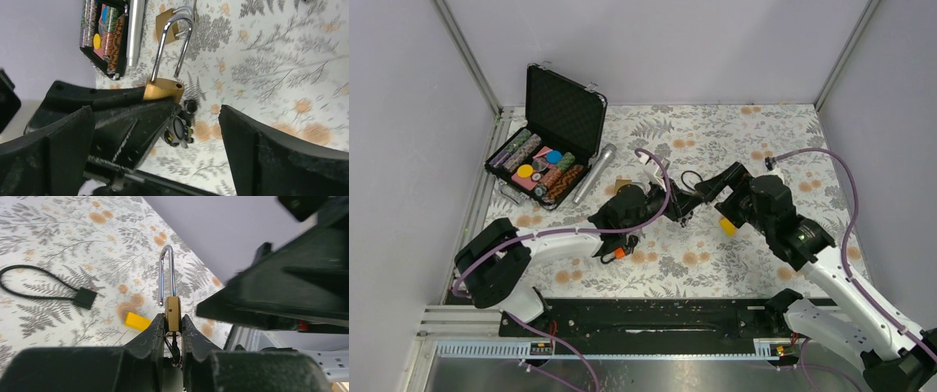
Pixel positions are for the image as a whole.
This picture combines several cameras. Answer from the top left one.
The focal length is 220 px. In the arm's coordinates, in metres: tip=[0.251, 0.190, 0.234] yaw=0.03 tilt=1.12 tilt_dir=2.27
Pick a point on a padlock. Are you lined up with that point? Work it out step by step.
Padlock: pixel (163, 90)
Where the gripper would land, going straight down: (294, 87)
Offset right in the picture ≈ -0.013 m
Offset up in the picture ≈ 0.011 m
Picture right, in the arm's axes = (cos(yaw), sin(yaw)) = (cos(0.03), sin(0.03)) = (1.000, 0.030)
Picture up, in the arm's axes = (-sin(yaw), cos(yaw)) = (-0.030, 1.000)
Move = offset right * picture right + offset up * picture up = -0.013 * (1.000, 0.030) + 0.011 * (-0.030, 1.000) = (-0.013, 0.011) m
Goal = tip + move = (0.251, 0.190) + (-0.013, 0.011) = (0.238, 0.201) m
Length of the move = sqrt((-0.013)^2 + 0.011^2) = 0.017 m
Lined up (within 0.02 m)? 0.017 < 0.02, so yes
